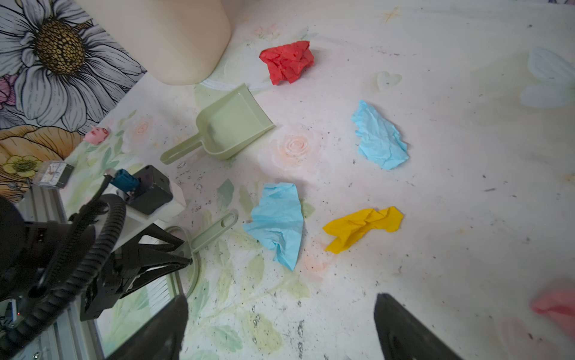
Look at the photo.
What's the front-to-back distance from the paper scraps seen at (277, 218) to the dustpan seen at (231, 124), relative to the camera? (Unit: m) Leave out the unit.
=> 0.105
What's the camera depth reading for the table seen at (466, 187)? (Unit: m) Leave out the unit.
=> 0.210
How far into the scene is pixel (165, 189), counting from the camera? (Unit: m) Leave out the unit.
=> 0.191
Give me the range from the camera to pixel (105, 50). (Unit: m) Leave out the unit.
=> 0.514
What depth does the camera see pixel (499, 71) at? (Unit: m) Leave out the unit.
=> 0.243
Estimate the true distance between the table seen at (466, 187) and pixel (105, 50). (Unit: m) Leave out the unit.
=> 0.785
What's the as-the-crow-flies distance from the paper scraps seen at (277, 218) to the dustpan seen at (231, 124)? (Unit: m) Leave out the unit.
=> 0.197
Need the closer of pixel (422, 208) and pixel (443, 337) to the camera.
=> pixel (443, 337)
